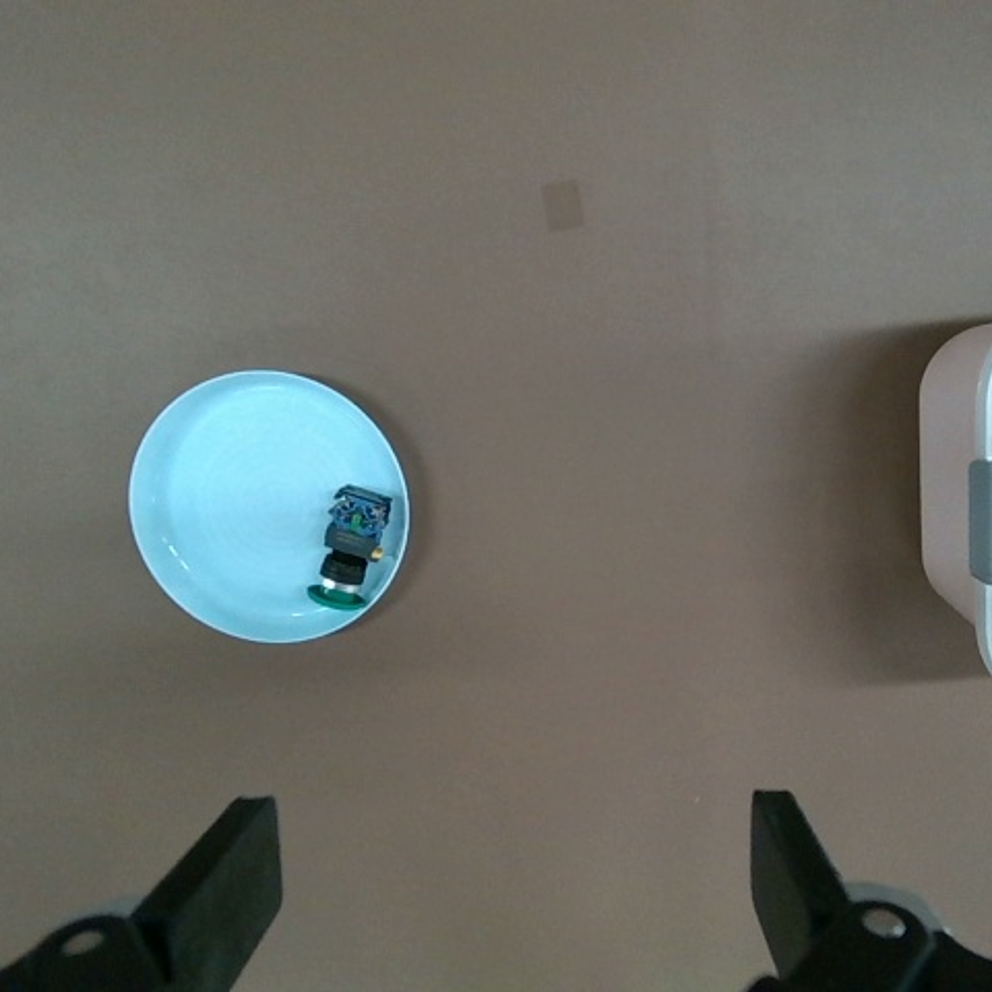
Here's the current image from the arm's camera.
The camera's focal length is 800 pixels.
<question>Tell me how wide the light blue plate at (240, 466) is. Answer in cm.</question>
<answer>About 18.3 centimeters.</answer>
